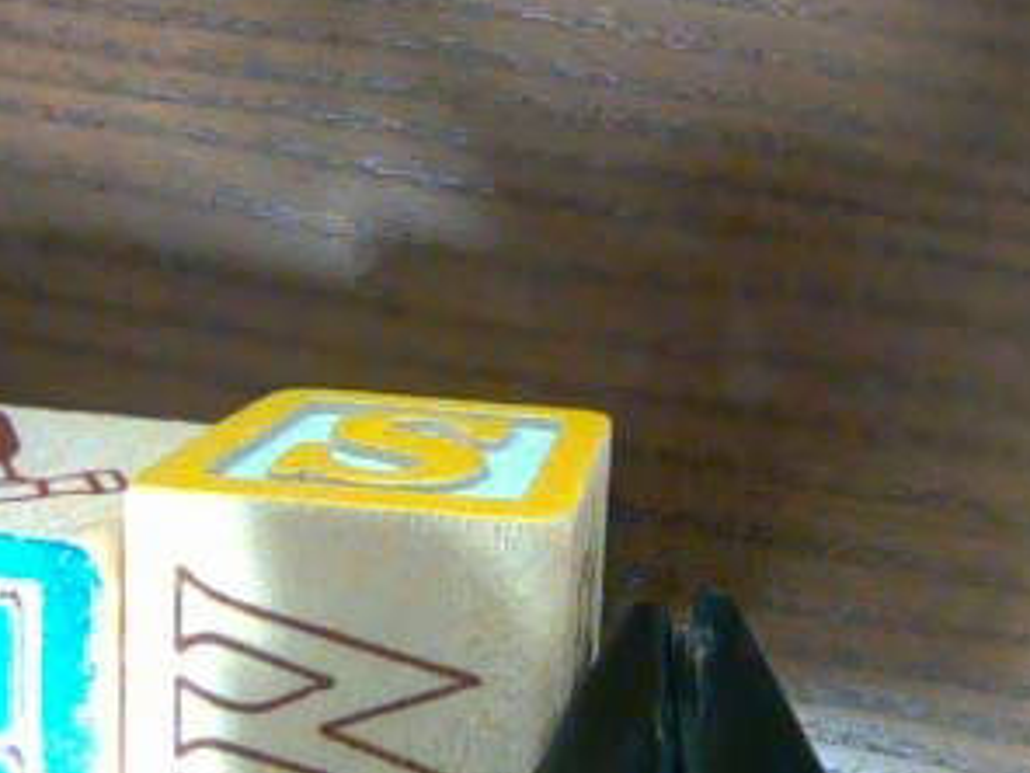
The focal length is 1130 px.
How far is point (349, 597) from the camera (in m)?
0.073
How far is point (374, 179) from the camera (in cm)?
9.9
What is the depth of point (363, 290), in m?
0.100
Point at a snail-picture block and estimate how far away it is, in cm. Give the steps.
Position in the image: (370, 527)
Opposite edges: (126, 644), (582, 665)
Span in the image = sqrt((582 - 126)^2 + (665 - 644)^2) = 456 px
True span: about 3.0 cm
Depth = focal length * true span / span in the image = 1130 * 3.0 / 456 = 7.4 cm
